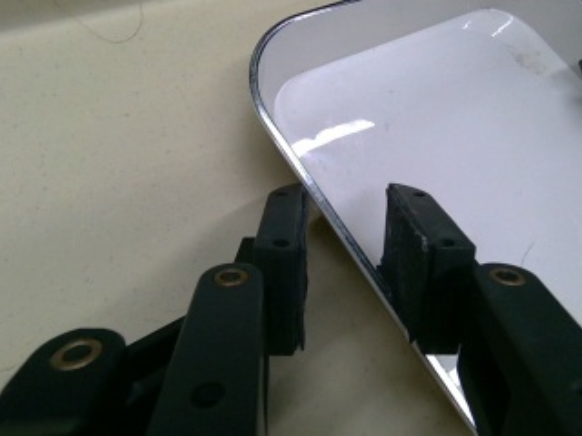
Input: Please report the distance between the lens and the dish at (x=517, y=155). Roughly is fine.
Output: roughly 14 centimeters
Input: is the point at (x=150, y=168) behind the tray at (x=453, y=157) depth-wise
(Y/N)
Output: N
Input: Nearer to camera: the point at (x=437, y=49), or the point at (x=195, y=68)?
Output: the point at (x=195, y=68)
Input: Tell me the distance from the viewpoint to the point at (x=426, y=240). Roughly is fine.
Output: roughly 7 centimeters
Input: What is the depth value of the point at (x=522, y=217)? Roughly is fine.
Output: roughly 13 centimeters
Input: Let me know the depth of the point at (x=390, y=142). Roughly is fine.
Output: roughly 13 centimeters
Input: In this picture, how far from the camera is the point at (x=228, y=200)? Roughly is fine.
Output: roughly 11 centimeters
